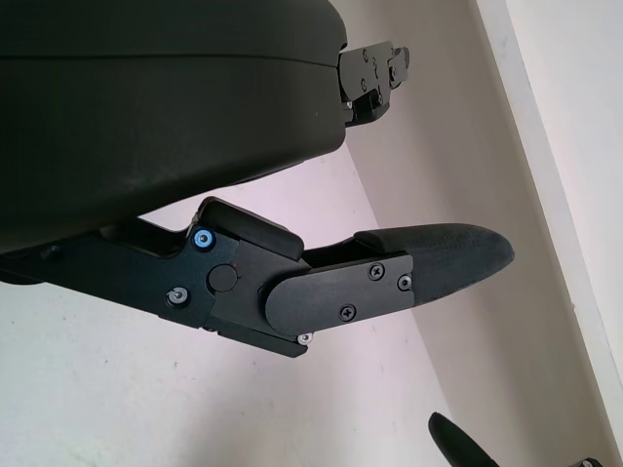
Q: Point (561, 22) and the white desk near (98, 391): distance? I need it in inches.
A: 20.4
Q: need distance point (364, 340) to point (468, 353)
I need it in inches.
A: 10.0
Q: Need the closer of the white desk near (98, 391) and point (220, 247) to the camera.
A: point (220, 247)
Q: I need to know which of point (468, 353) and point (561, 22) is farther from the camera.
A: point (468, 353)
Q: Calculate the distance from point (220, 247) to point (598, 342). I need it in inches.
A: 21.3
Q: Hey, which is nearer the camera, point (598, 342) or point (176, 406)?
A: point (176, 406)
